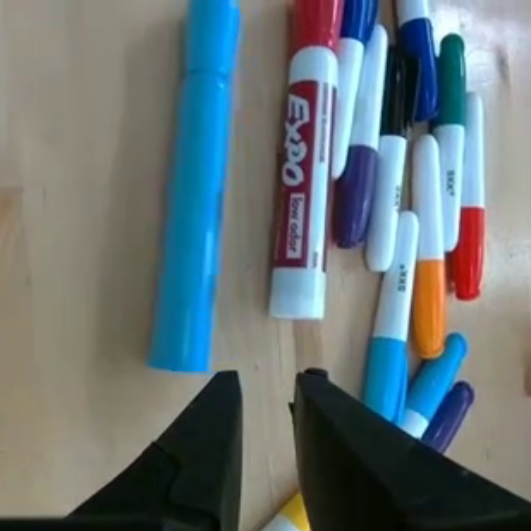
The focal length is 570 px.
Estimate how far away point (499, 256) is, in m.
0.252
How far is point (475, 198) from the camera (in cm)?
22.7
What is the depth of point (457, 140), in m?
0.222
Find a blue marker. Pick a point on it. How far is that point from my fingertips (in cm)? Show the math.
Where the fingertips would meet: pixel (279, 405), depth ≈ 10.9 cm
Blue marker: pixel (189, 246), depth ≈ 16.6 cm
Forward = object depth - fingertip depth = 16.6 - 10.9 = 5.7 cm
Right of the fingertips ≈ -2.1 cm
Down from the fingertips ≈ -3.7 cm
Distance = √(forward² + right² + down²) = √(5.7² + (-2.1)² + (-3.7)²) = 7.1 cm
